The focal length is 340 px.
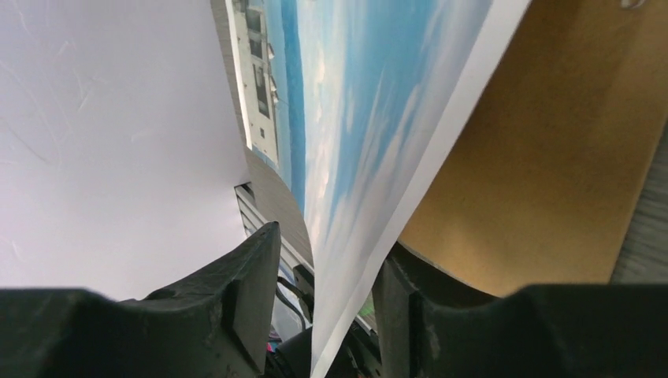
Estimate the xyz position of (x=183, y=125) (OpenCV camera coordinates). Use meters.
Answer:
(-0.202, -0.094, 0.468)

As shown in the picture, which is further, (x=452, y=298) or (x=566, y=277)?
(x=566, y=277)

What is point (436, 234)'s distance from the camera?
17.4cm

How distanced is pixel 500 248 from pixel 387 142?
0.07 metres

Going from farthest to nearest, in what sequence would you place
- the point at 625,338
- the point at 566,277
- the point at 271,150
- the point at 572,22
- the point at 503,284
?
the point at 271,150
the point at 503,284
the point at 566,277
the point at 572,22
the point at 625,338

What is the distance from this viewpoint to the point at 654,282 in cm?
9.9

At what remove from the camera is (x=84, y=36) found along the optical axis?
1.229 feet

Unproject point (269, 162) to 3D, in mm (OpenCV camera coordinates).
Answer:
(-64, -32, 357)

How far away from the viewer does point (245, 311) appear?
0.09 m

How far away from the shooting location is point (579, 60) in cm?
9.6

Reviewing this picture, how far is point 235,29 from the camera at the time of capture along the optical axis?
0.31 meters

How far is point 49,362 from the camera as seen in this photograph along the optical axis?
0.105 feet

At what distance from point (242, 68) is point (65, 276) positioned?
37.8 cm

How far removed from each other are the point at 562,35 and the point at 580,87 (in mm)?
16

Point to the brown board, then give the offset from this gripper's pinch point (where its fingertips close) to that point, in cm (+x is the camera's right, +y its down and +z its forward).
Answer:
[551, 157], offset (7.7, -3.0, -3.7)

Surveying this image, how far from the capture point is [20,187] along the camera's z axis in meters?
0.39

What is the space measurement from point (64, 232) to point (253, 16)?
0.38 meters

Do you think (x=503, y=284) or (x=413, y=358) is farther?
(x=503, y=284)
